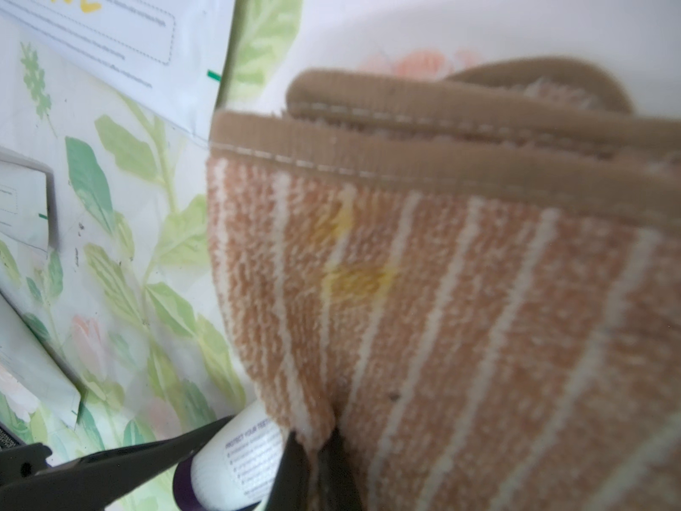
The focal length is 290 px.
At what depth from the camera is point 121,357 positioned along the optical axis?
0.164 m

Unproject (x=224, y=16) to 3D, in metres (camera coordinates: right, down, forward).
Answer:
(-0.039, -0.074, 0.094)

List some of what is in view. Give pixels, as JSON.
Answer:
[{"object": "striped cloth", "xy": [441, 309]}]

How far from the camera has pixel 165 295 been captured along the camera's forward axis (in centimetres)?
13.8

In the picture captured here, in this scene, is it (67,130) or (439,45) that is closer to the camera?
(439,45)

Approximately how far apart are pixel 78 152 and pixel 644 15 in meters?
0.215

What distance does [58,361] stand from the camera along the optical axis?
7.76 inches

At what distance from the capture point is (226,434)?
115 mm

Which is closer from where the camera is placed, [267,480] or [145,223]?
[267,480]

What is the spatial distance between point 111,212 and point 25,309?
6.00 inches

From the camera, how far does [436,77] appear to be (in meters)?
0.083

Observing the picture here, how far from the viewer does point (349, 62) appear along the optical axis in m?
0.090

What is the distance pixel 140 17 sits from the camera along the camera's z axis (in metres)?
0.099

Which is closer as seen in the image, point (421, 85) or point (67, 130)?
point (421, 85)

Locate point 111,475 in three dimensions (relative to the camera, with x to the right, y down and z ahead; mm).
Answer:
(-92, 82, 103)

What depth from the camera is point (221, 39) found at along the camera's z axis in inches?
3.79

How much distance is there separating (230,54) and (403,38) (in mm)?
61

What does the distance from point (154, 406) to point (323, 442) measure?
0.142 meters
